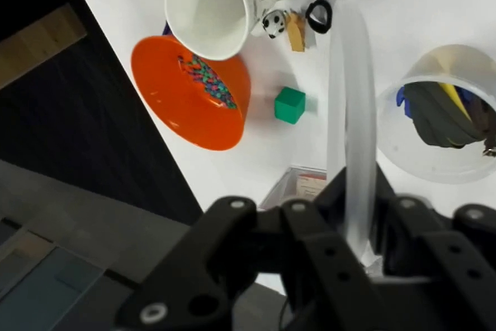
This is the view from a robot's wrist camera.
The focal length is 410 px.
gripper aperture needed for the green cube at (291, 97)? Report lengths in cm. Roughly is fine. Answer in a sentence.
I'd say 4 cm.

Would you say the orange bowl or the plastic tub at (457, 65) is farther from the camera? Tell me briefly.
The orange bowl.

From the camera, how far is the green cube at (291, 97)? Report lengths in cm. Roughly is fine. Tell me briefly.
50 cm.

